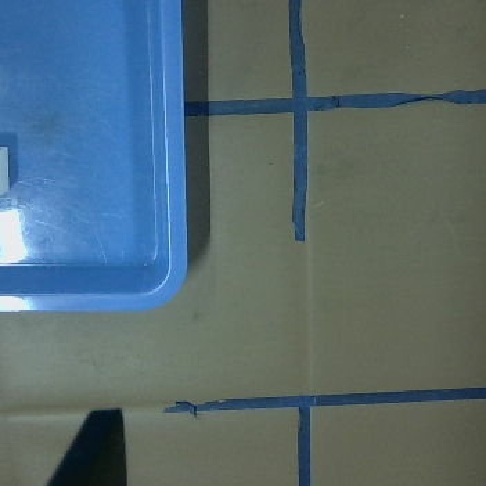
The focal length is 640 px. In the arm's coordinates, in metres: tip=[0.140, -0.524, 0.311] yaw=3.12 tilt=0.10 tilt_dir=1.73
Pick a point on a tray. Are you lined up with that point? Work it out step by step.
Tray: pixel (21, 32)
Spot straight below the gripper: (277, 179)
Error right in the image ≈ -0.170 m
Error up in the image ≈ 0.107 m
Image right, in the arm's axes = (cos(yaw), sin(yaw)) = (cos(3.12), sin(3.12)) = (-1.000, 0.022)
Image up, in the arm's axes = (-sin(yaw), cos(yaw)) = (-0.022, -1.000)
Move = error right × image right + error up × image up = -0.170 × (-1.000, 0.022) + 0.107 × (-0.022, -1.000) = (0.168, -0.111) m
Goal = tip + move = (0.140, -0.524) + (0.168, -0.111) = (0.308, -0.635) m
Length of the move = √(0.168² + (-0.111)²) = 0.201 m
Lined up (within 0.02 m)? 0.201 ≥ 0.02, so no
